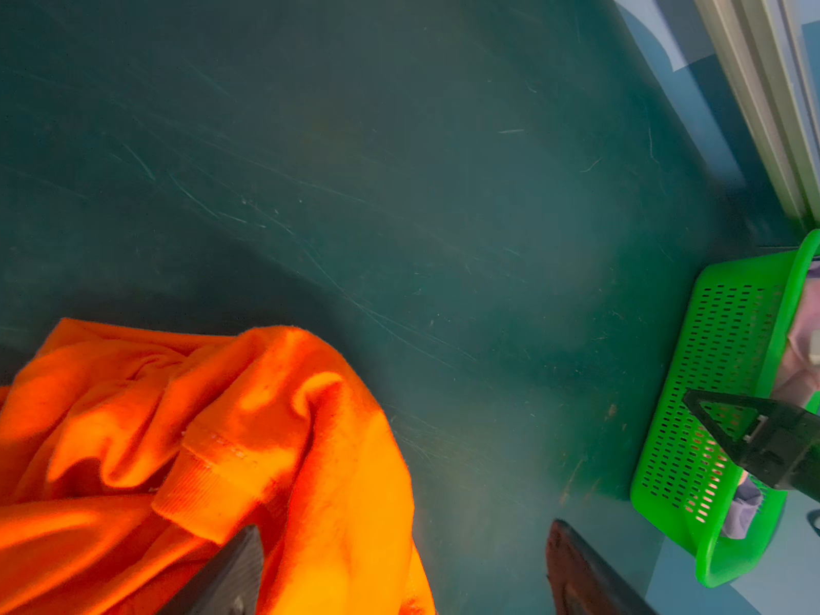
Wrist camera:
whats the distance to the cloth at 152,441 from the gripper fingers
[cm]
10
